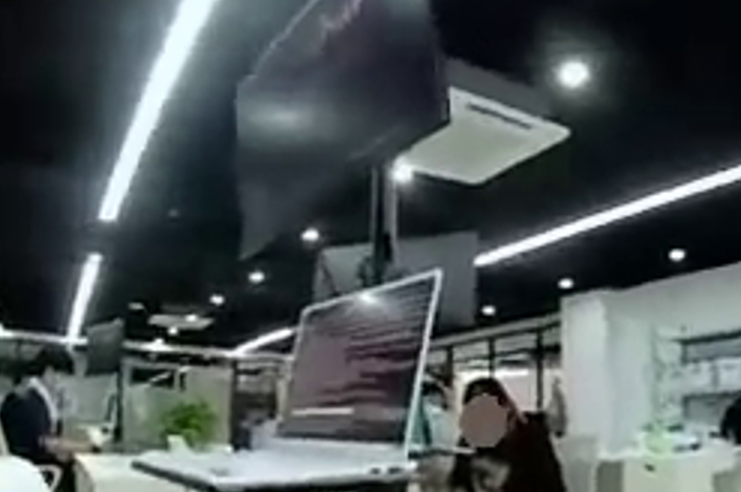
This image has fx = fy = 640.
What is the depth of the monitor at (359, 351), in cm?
89.4
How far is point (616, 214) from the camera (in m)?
4.50
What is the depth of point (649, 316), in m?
5.79
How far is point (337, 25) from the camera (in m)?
0.83
